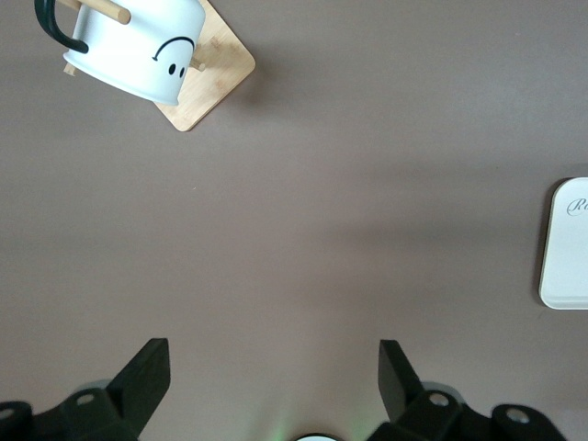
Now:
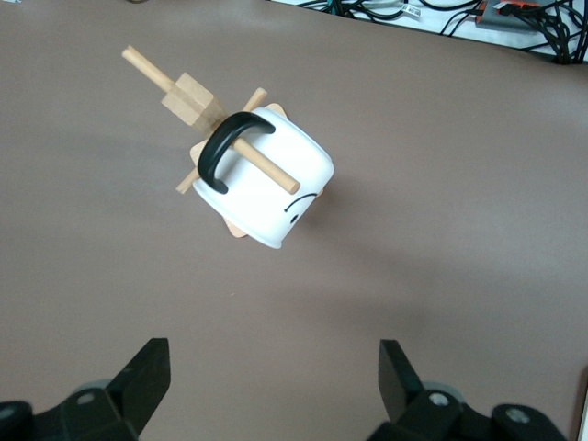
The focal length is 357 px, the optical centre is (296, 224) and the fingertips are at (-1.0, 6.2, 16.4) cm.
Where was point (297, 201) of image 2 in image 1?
[164, 46]
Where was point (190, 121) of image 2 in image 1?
out of view
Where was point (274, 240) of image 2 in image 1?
[162, 96]
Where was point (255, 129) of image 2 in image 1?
out of view
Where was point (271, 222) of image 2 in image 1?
[145, 75]
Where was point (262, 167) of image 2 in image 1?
[90, 4]
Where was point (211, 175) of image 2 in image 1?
[58, 32]
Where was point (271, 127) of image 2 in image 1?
out of view
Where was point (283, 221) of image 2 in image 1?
[160, 72]
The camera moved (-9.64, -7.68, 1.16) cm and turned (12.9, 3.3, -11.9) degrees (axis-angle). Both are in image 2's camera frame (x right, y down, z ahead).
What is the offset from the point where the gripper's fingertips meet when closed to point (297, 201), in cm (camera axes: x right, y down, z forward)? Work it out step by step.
Same point in image 1: (164, 46)
Lens distortion: small
Without the rotation = (164, 46) rotated by (-12.9, -3.3, 11.9) degrees = (182, 112)
Shift in x = 182 - 297 = -115 px
Pixels from centre = 182 - 296 = -114 px
Depth = (focal length * move right - pixels from centre * move ahead) / shift = (357 * (-9.64) - (-114) * 1.16) / (-115) = (-3441.48 - (-132.24)) / (-115) = -3309.24 / (-115) = 28.8 cm
Right of the camera = (x - centre x) * depth / focal length = (297 - 296) * 28.8 / 357 = 0.1 cm
Down from the camera = (y - centre y) * depth / focal length = (201 - 224) * 28.8 / 357 = -1.9 cm
From the fingertips = (right, down, depth) - fingertips = (0.1, -1.9, 28.8) - (-1.0, 6.2, 16.4) = (1.1, -8.1, 12.4) cm
Would closing now pinch that exact spot? no
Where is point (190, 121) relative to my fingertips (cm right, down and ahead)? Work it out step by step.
Same point in image 1: out of view, so can't triangulate
Estimated depth ≈ 22.6 cm
Right of the camera = (x - centre x) * depth / focal length = (190 - 296) * 22.6 / 357 = -6.7 cm
Down from the camera = (y - centre y) * depth / focal length = (121 - 224) * 22.6 / 357 = -6.5 cm
From the fingertips = (right, down, depth) - fingertips = (-6.7, -6.5, 22.6) - (-1.0, 6.2, 16.4) = (-5.7, -12.7, 6.2) cm
Would closing now pinch that exact spot? no
